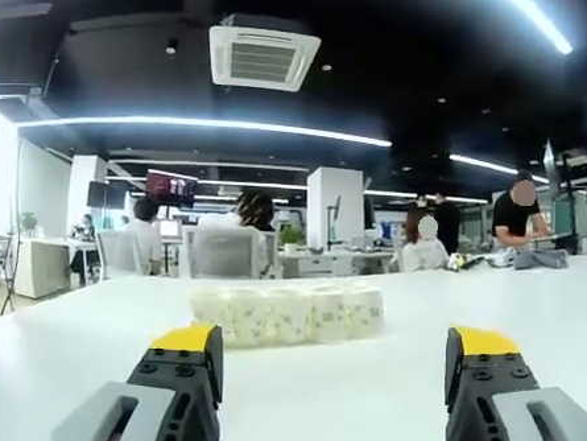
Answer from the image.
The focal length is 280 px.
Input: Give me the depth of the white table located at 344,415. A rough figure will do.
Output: 22 cm
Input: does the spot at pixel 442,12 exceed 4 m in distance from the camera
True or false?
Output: False
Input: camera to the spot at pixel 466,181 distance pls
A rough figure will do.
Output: 476 cm
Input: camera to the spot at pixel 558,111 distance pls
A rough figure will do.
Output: 236 cm
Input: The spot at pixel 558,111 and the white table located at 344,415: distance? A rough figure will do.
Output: 456 cm
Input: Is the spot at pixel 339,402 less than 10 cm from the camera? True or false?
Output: False
